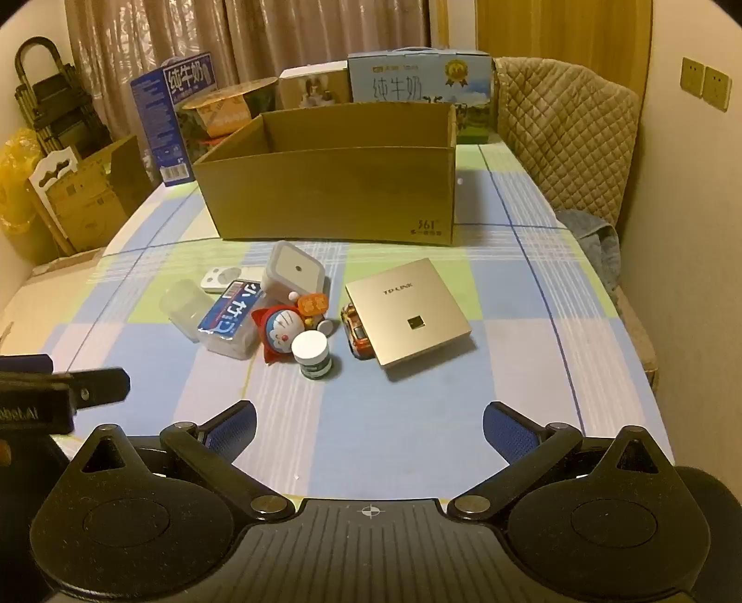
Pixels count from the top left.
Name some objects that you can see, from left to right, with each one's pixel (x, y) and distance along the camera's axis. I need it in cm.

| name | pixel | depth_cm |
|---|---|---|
| brown cardboard box | [91, 203] | 96.5 |
| blue milk carton box | [158, 93] | 48.3 |
| clear plastic cup | [184, 303] | 37.1 |
| white remote control | [216, 280] | 39.3 |
| orange toy figure | [312, 308] | 31.6 |
| brown cardboard box | [323, 84] | 53.3 |
| red toy car | [360, 345] | 30.3 |
| brown cardboard box | [380, 171] | 35.2 |
| gold square router box | [406, 311] | 30.0 |
| blue milk carton box | [463, 79] | 52.3 |
| beige quilted chair | [573, 130] | 63.7 |

